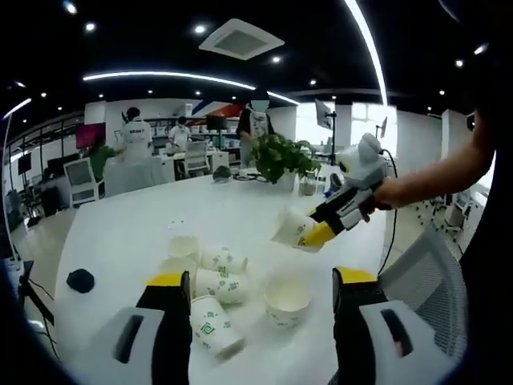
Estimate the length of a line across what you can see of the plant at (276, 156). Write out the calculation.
True span ~ 31.3 cm
Opposite edges: (256, 162), (312, 147)
Apparent span = sqrt((312 - 256)**2 + (162 - 147)**2) = 58 px
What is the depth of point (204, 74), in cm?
324.3
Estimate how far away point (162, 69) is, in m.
2.549
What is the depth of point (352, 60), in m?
2.460
